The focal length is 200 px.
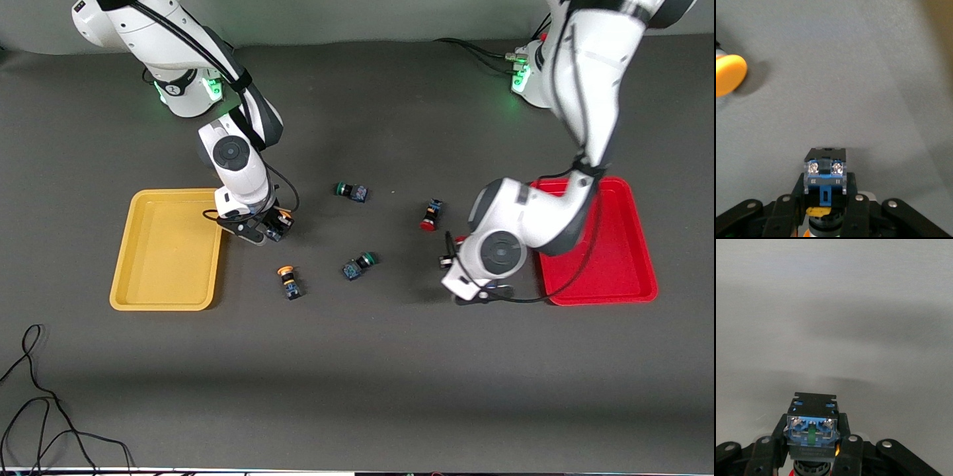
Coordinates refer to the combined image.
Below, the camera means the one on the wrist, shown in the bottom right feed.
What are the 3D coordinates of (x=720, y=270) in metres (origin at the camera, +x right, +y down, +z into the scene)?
(-0.101, -0.076, 0.167)

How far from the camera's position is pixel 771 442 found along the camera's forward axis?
0.371ft

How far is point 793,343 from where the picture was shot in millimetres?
192

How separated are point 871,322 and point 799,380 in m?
0.10

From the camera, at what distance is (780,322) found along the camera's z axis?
18.4 centimetres

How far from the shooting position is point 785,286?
0.17 metres

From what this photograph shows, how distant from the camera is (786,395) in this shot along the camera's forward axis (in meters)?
0.22

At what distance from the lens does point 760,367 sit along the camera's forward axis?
0.20 metres

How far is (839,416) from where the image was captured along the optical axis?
0.15 meters

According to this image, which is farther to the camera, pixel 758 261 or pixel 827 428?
pixel 758 261

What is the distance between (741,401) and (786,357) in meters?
0.08

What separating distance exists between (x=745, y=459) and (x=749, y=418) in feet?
0.47

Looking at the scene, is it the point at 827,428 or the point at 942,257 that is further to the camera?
the point at 942,257

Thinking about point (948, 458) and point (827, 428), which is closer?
point (827, 428)

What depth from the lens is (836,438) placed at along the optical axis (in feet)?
0.41

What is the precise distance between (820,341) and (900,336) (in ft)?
0.25

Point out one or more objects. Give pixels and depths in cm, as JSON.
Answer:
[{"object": "button", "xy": [811, 429], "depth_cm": 12.4}]

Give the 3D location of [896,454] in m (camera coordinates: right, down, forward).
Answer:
(0.032, 0.051, 0.101)
